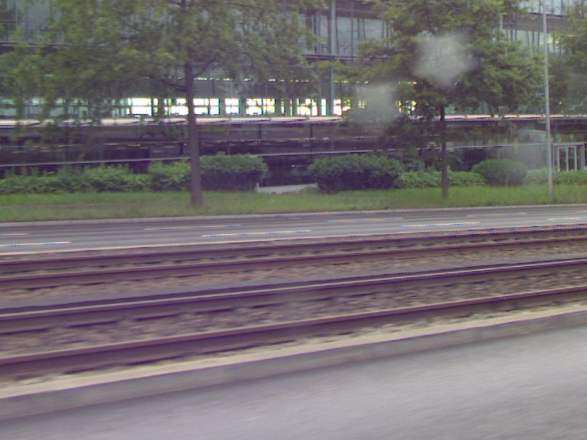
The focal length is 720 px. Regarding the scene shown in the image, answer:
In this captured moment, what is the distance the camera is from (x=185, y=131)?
2433cm

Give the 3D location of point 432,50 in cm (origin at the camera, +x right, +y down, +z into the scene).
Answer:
(585, -691, 3033)

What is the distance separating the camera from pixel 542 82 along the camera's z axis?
114 ft

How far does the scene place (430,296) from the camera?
854 cm

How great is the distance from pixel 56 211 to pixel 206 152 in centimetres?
1270

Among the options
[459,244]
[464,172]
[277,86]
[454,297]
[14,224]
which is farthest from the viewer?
[464,172]

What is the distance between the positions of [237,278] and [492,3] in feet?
72.3

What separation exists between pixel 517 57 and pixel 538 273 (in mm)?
20277

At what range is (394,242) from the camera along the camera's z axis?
44.5 ft

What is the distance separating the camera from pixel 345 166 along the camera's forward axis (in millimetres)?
35927

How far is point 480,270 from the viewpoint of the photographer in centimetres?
994

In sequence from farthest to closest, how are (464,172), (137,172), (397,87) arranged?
(464,172) → (137,172) → (397,87)

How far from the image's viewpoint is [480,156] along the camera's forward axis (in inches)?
1683

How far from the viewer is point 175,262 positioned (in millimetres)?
9626

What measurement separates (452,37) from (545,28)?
448 inches

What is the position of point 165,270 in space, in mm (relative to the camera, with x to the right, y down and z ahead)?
(-1680, 637, 9338)

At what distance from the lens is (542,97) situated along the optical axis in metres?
34.9

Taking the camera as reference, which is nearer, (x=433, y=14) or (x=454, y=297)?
(x=454, y=297)

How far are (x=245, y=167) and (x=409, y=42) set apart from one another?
30.1ft

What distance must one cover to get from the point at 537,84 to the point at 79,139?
19703 mm

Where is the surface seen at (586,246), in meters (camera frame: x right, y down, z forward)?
(5.04, 0.41, 12.87)

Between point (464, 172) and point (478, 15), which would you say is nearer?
point (478, 15)

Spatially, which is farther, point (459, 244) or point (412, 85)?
point (412, 85)
